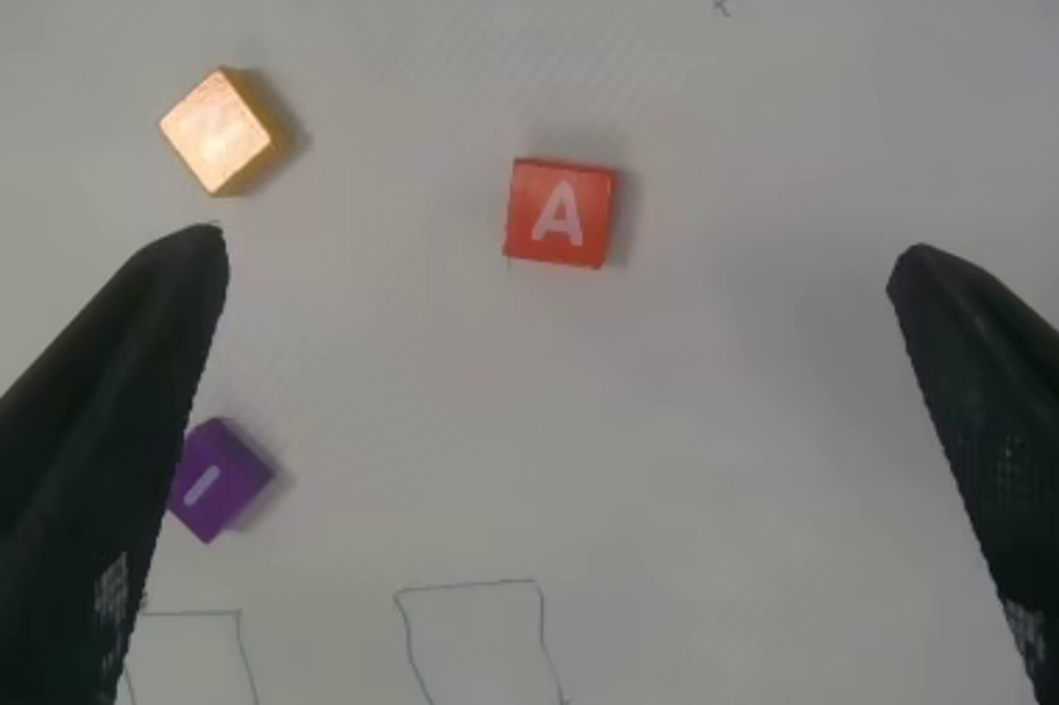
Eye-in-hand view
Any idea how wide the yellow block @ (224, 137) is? About 2.9 cm.
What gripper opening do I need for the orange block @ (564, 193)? About 3.0 cm.
